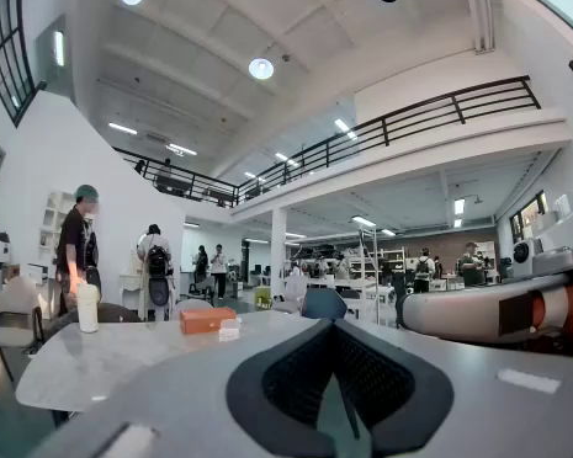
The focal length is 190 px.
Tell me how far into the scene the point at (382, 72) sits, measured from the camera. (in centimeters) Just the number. 281.8
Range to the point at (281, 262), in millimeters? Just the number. 4028
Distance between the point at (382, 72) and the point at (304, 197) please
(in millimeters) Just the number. 3191
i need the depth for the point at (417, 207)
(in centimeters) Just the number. 408.0
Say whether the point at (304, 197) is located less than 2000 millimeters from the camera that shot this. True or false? False.
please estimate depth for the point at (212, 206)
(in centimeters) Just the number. 555.4
